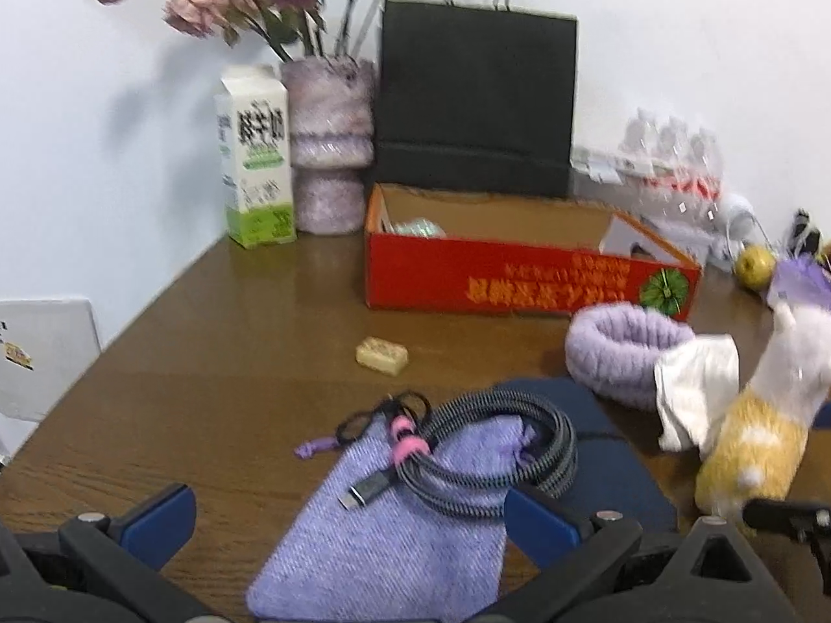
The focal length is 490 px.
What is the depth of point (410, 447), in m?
0.236
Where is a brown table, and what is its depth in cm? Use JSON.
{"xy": [198, 351], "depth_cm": 36.7}
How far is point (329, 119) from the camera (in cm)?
53.7
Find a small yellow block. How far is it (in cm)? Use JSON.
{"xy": [383, 354], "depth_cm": 33.8}
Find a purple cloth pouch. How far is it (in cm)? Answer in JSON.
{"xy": [386, 532], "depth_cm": 21.4}
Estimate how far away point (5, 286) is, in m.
0.846
